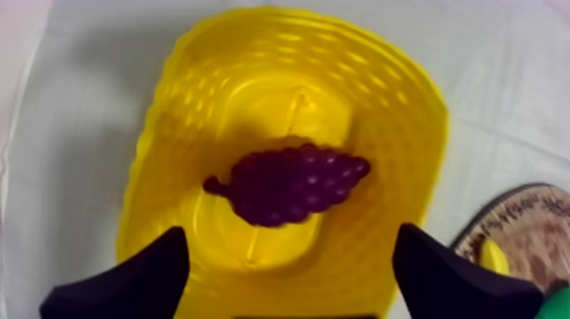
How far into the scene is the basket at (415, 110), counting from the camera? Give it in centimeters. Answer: Maybe 22.8 centimeters.
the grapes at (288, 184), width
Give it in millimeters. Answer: Roughly 62 millimeters.
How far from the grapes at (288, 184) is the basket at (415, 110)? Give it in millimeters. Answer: approx 113 millimeters
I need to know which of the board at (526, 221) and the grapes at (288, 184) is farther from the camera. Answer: The board.
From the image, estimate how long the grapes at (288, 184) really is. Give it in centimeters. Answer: It's 13.0 centimeters long.
